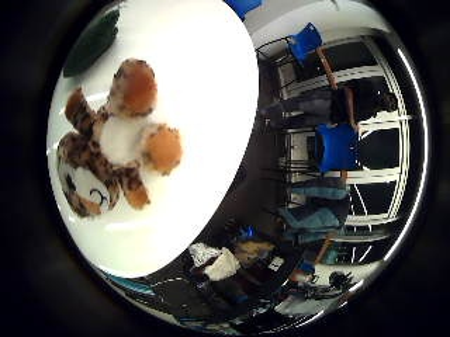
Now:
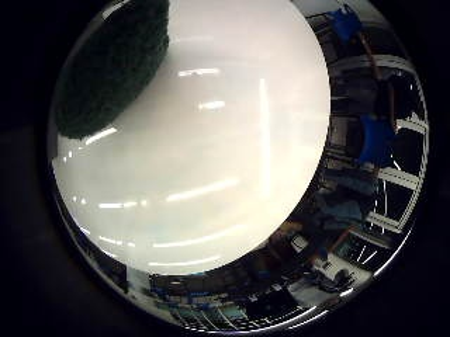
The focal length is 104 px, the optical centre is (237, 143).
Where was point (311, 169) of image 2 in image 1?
[230, 156]
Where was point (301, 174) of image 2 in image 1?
[210, 158]
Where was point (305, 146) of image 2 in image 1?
[211, 122]
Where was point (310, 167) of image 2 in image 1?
[226, 153]
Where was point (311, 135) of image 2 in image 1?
[221, 113]
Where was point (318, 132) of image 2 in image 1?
[235, 113]
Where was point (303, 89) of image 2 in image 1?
[209, 69]
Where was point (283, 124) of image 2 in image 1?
[173, 91]
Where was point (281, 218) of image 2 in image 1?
[193, 223]
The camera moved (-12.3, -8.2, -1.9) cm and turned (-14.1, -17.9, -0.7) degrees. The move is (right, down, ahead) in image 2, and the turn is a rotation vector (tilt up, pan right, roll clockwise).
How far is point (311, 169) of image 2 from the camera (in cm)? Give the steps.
In image 1: (230, 156)
Lens distortion: too large to triangulate
Depth ≈ 20.1 cm
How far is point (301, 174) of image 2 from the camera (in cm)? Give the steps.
In image 1: (210, 158)
Lens distortion: too large to triangulate
Depth ≈ 18.8 cm
